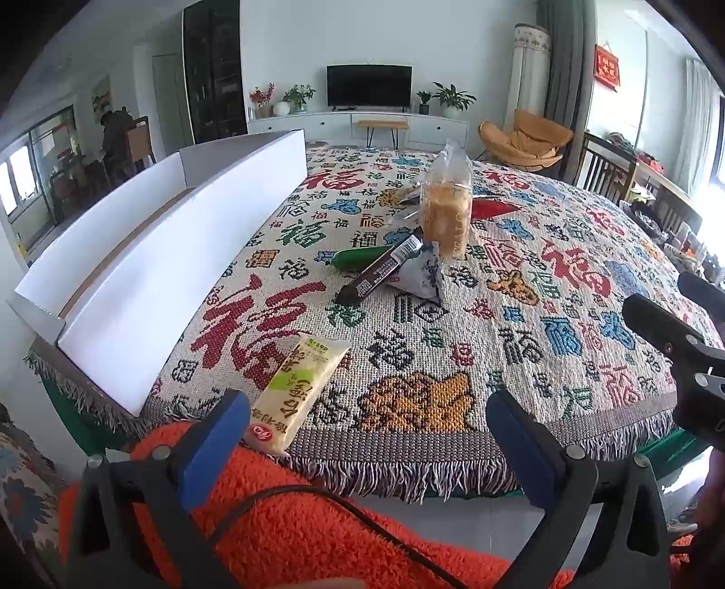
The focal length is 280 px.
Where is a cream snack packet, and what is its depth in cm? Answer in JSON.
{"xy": [297, 392], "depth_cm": 17.5}
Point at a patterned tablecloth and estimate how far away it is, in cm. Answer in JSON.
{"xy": [521, 317], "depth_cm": 24.4}
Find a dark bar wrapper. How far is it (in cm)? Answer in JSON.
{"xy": [385, 268], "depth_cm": 24.6}
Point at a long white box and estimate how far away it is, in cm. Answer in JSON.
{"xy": [181, 272], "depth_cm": 21.3}
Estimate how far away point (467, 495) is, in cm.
15.2
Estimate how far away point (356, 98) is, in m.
2.293
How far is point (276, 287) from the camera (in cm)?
27.0
